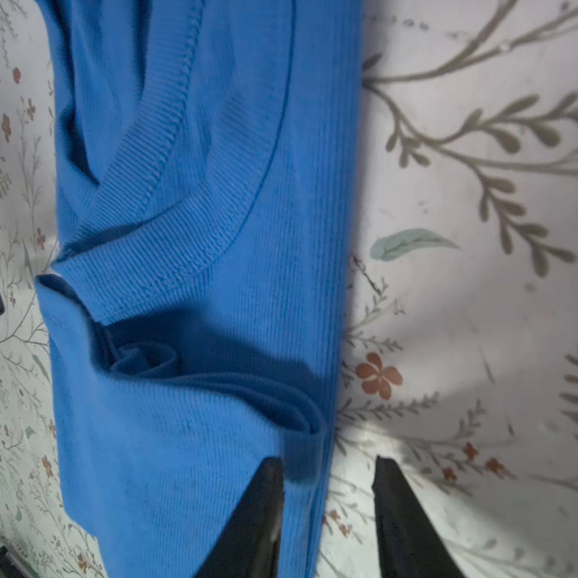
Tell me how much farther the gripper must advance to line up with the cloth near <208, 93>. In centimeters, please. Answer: 6.5 centimeters.
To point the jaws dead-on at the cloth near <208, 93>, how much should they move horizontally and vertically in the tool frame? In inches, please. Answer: 1.5 inches to the left, 3.6 inches up.
